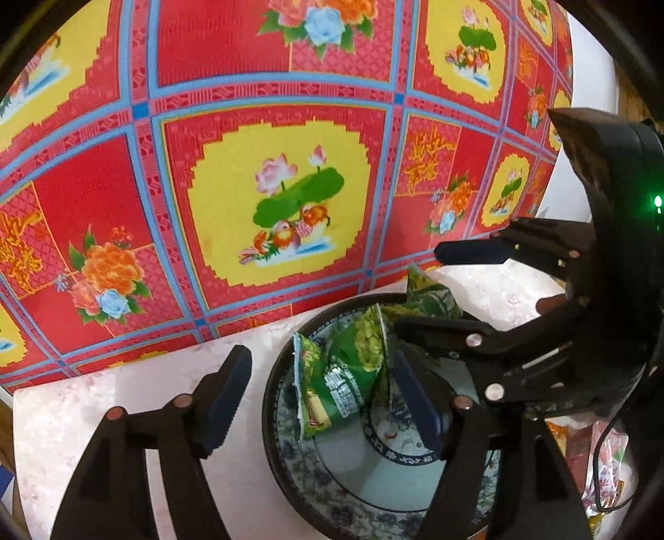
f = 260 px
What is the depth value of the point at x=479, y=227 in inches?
Somewhere near 10.6 inches.
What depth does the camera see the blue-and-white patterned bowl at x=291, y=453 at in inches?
It's 4.2 inches away.
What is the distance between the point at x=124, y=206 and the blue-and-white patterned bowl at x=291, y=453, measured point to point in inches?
6.0 inches or so.
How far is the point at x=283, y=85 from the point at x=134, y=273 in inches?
About 5.3 inches apart.
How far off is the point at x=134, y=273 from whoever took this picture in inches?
Roughly 4.9 inches from the viewpoint.
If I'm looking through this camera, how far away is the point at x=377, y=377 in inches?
I'd estimate 4.8 inches.
